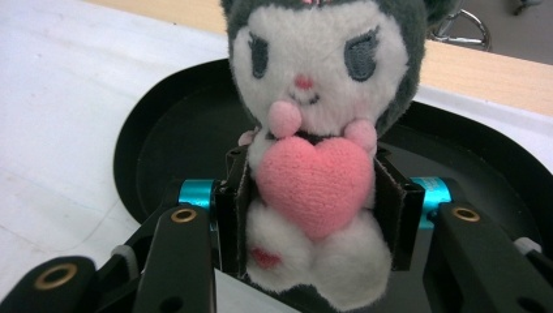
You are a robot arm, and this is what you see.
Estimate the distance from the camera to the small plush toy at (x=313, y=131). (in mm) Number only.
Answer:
79
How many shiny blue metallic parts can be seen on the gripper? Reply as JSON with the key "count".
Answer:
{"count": 2}
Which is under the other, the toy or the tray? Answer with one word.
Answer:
Tray
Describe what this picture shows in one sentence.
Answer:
A black gripper holds a grey and white plush toy with a pink heart on its front, above a black tray on a white surface.
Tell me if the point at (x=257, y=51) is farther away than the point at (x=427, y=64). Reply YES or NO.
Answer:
NO
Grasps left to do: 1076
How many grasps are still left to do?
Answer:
1076 grasps
